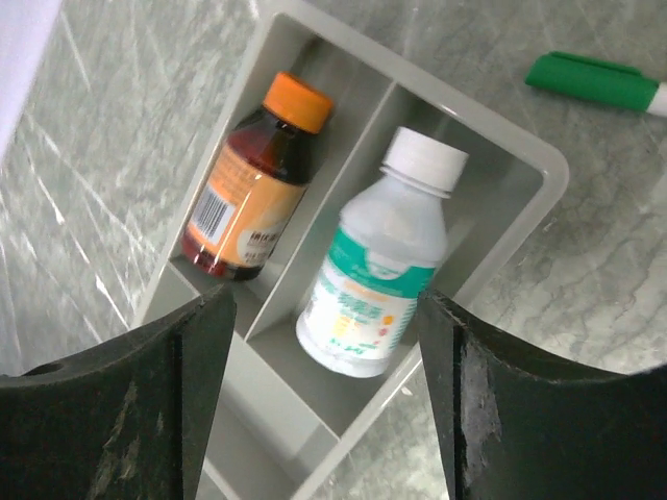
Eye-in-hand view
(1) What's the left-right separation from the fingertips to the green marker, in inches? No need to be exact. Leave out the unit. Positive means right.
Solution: 3
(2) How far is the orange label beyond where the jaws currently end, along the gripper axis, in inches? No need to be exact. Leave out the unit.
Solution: 2
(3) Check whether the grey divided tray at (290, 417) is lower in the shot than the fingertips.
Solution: yes
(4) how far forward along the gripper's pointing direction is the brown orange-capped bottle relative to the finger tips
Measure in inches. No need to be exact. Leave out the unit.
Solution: 2
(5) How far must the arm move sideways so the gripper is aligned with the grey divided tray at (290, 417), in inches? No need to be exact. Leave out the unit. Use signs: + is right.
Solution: -1
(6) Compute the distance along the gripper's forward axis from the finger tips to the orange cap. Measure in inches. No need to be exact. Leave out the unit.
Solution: 3
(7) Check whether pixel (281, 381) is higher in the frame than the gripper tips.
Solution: no
